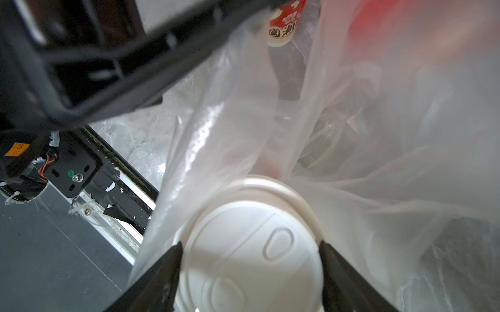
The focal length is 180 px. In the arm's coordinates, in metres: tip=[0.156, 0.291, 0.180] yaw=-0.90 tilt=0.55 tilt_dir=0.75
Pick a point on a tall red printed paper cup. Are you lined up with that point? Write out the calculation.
Tall red printed paper cup: pixel (283, 22)
Going straight down, the gripper lands at: (249, 255)
Error right in the image ~ 0.038 m
Error up in the image ~ 0.224 m
Image right, in the arm's axes = (cos(yaw), sin(yaw)) = (cos(-0.90), sin(-0.90)) = (0.622, -0.783)
Image up, in the arm's axes = (-sin(yaw), cos(yaw)) = (0.783, 0.622)
Move = error right * image right + error up * image up = 0.038 * (0.622, -0.783) + 0.224 * (0.783, 0.622) = (0.199, 0.110) m
Goal = tip + move = (0.156, 0.291) + (0.199, 0.110) = (0.355, 0.401) m
Distance to move = sqrt(0.199**2 + 0.110**2) = 0.227 m
Lined up (within 0.02 m)? 0.227 >= 0.02, so no
